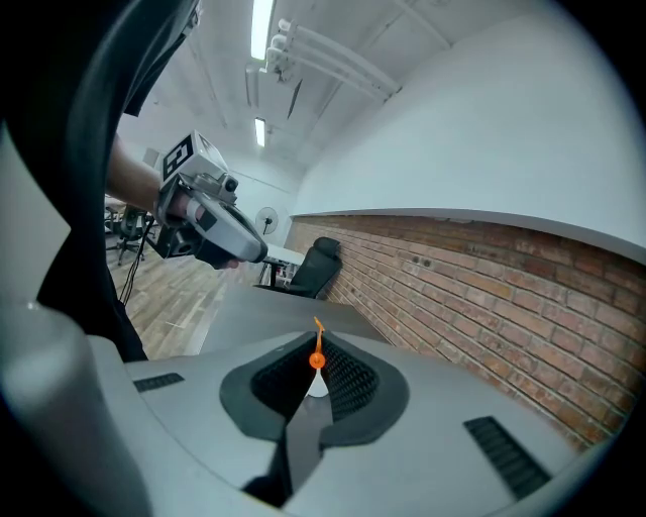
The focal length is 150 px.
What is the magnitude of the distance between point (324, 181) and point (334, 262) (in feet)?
4.41

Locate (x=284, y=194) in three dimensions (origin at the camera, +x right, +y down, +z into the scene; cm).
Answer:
(-106.8, -175.3, 383.5)

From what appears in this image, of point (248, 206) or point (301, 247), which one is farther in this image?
point (248, 206)

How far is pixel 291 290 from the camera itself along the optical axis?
1033 millimetres

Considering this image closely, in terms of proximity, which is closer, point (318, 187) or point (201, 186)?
point (201, 186)

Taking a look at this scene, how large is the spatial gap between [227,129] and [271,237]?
3.28m

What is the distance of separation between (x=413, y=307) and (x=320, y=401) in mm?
579

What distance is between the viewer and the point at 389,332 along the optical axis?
73.1 cm

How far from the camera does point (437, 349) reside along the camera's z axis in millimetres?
491

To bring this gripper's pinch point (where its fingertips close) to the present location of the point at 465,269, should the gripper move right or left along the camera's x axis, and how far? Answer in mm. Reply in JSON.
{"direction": "right", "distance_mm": 580}

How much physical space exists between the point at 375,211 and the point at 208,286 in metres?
2.14

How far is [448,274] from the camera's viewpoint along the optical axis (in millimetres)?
551

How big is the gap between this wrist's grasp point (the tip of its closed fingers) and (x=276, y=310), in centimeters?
61.3

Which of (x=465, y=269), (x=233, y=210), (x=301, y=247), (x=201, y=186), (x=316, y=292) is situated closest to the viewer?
(x=201, y=186)

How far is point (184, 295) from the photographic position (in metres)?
1.35

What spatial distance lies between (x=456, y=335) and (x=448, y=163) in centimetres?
73.1

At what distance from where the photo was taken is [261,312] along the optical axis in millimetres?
601

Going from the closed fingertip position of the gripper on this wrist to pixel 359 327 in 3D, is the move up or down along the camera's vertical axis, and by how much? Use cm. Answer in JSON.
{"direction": "down", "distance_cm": 30.9}

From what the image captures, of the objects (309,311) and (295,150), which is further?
(295,150)

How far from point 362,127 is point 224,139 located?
3900 millimetres

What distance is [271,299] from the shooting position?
73.7 cm

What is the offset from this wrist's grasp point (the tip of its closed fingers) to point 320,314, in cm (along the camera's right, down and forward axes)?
(-1.2, 23.3, 66.6)

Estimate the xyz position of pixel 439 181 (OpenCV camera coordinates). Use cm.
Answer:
(51.4, -35.0, 54.1)

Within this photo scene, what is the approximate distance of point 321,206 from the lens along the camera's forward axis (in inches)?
72.35

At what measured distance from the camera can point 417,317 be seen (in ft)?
2.05

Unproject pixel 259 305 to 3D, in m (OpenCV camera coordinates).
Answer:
(-0.290, 0.206, 0.646)

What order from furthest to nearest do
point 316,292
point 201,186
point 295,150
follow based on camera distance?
point 295,150 > point 316,292 > point 201,186
